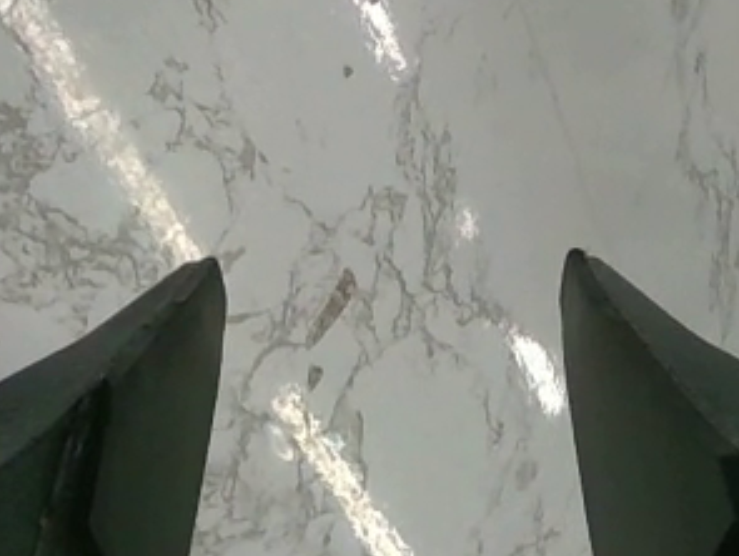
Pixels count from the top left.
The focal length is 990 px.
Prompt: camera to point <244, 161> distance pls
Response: approx. 26.5 centimeters

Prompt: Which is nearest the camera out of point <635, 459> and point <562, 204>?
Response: point <635, 459>

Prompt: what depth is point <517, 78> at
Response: approx. 32.6 centimeters

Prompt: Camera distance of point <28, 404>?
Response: approx. 9.1 centimeters

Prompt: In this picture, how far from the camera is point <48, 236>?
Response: approx. 23.5 centimeters

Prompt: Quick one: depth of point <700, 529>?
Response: approx. 8.4 centimeters

